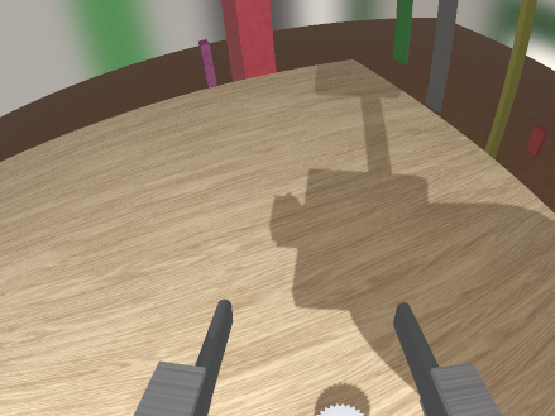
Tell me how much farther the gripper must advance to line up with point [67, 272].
About 15.3 centimetres along the axis.

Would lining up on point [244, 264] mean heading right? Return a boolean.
false

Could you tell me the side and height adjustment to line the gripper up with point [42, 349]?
Slide 26.2 centimetres left and 12.4 centimetres down.

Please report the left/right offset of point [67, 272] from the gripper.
Close to 27.0 centimetres left.

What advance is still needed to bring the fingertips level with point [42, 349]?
That'd be 6.6 centimetres.

